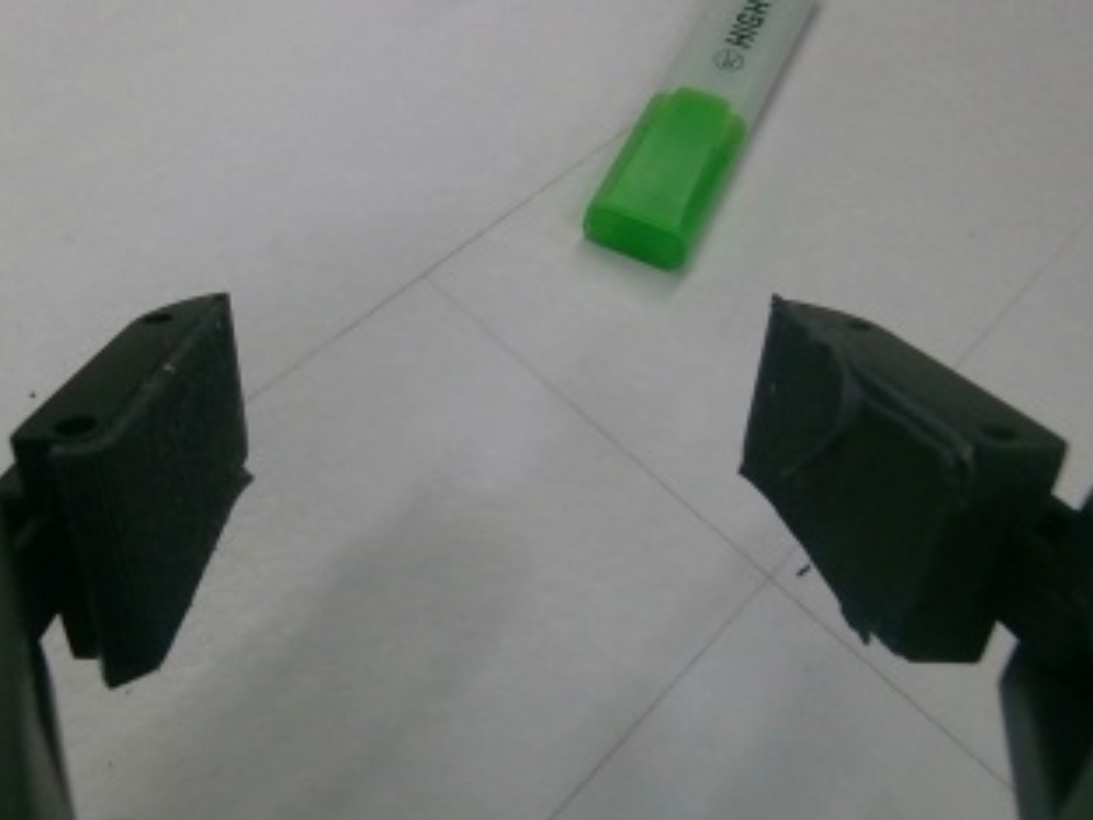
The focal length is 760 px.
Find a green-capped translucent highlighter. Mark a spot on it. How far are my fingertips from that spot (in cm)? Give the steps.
Where the fingertips would meet: pixel (480, 386), depth ≈ 10.8 cm
Green-capped translucent highlighter: pixel (661, 190), depth ≈ 16.4 cm
Forward = object depth − fingertip depth = 16.4 − 10.8 = 5.6 cm
Right of the fingertips ≈ 4.2 cm
Down from the fingertips ≈ -4.5 cm
Total distance = √(forward² + right² + down²) = √(5.6² + 4.2² + (-4.5)²) = 8.3 cm
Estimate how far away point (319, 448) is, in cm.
14.5
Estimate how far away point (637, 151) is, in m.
0.171
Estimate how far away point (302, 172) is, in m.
0.182
